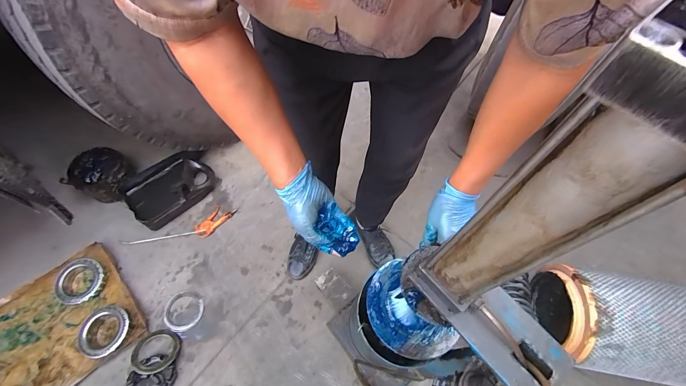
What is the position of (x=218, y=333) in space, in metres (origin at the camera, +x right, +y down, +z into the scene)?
(-0.389, 0.438, 0.936)

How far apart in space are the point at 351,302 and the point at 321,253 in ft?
0.737

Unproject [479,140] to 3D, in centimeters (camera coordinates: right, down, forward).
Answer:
(19.5, -7.5, 42.9)

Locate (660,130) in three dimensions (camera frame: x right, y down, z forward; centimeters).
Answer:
(13.7, -2.7, 13.0)

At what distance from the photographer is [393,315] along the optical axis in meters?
0.570

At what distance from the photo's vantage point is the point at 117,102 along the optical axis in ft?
2.580

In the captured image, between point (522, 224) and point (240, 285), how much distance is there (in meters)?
0.971

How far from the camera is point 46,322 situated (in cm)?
92.3

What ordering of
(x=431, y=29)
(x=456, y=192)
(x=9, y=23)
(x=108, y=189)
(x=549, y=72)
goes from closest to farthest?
(x=431, y=29), (x=549, y=72), (x=456, y=192), (x=9, y=23), (x=108, y=189)

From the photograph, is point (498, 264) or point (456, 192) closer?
point (498, 264)

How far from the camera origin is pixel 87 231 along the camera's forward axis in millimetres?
1067

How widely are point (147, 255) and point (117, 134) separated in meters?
0.584

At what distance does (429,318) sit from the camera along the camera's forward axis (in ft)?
1.422

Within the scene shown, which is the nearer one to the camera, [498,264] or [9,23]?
[498,264]

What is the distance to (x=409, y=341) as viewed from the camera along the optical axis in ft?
1.797

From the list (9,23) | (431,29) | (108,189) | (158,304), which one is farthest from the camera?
(108,189)

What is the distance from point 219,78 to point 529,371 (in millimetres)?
504

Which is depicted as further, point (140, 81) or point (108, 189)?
point (108, 189)

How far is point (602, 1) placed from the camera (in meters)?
0.226

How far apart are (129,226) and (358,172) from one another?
90.9cm

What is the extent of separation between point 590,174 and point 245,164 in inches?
48.87

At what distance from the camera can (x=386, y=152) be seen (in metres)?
0.715

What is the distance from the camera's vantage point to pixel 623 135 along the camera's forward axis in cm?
14.5
